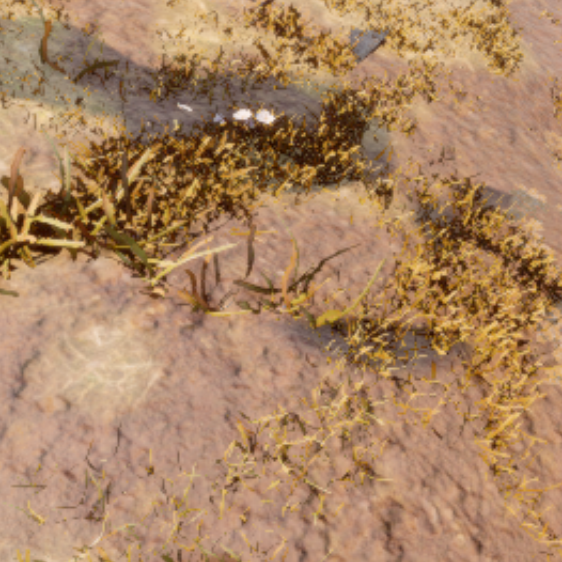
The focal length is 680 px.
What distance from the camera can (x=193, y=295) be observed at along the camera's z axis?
7.25 metres

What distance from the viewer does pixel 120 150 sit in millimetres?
8568

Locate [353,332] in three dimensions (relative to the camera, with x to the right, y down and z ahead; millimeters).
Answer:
(859, 562, 7705)

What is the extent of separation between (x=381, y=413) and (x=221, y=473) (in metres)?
1.70

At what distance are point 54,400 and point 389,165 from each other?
225 inches

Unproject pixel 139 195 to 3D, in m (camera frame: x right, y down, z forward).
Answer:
(-1.51, -1.00, 8.26)

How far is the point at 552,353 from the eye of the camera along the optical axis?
806cm

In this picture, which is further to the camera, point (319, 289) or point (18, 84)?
point (18, 84)

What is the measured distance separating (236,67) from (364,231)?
3846 millimetres

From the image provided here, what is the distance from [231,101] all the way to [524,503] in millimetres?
6865

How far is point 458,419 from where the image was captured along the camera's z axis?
23.4 feet

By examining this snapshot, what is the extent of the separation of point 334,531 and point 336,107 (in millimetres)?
6567

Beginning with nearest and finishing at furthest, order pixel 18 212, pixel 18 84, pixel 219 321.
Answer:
pixel 219 321
pixel 18 212
pixel 18 84

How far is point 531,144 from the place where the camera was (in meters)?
11.7

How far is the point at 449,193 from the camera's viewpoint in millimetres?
9397

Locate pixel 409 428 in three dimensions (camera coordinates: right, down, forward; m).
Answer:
(1.34, 1.50, 6.96)

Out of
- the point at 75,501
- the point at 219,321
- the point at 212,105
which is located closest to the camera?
the point at 75,501

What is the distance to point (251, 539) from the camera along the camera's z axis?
235 inches

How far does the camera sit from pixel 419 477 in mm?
6601

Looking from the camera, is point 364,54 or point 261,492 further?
point 364,54

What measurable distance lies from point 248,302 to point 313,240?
136 cm

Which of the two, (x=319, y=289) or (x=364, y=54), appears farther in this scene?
(x=364, y=54)

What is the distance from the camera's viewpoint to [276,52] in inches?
457
